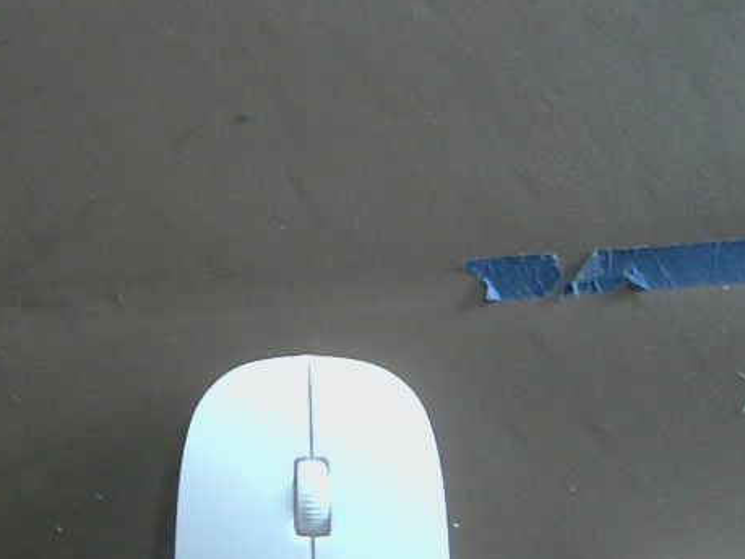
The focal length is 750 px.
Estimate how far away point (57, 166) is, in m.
0.179
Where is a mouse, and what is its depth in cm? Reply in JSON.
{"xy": [312, 485], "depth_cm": 15.5}
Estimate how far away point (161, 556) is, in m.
0.176
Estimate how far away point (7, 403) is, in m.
0.178
